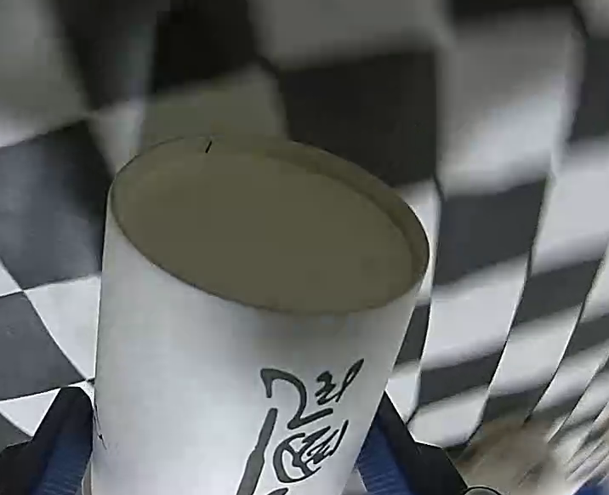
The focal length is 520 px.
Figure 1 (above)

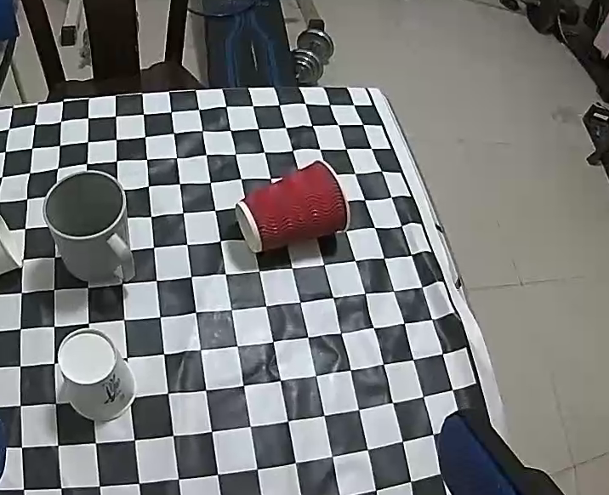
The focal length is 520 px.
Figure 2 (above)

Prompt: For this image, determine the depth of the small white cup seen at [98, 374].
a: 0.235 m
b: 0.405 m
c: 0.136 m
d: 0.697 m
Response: b

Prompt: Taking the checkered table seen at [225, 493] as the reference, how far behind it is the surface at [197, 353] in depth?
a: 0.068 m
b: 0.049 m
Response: a

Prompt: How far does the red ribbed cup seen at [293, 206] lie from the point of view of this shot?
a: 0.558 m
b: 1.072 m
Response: a

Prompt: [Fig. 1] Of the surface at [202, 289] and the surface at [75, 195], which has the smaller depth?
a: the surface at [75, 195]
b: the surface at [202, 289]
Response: b

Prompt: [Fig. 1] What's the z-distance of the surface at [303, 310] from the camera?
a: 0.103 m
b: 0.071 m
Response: b

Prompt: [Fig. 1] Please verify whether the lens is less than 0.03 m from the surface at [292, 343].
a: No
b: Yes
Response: a

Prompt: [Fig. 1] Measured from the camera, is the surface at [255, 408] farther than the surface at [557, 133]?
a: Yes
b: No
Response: b

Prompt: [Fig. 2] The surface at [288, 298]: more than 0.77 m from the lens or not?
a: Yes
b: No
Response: b

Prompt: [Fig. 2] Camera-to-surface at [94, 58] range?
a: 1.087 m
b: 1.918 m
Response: a

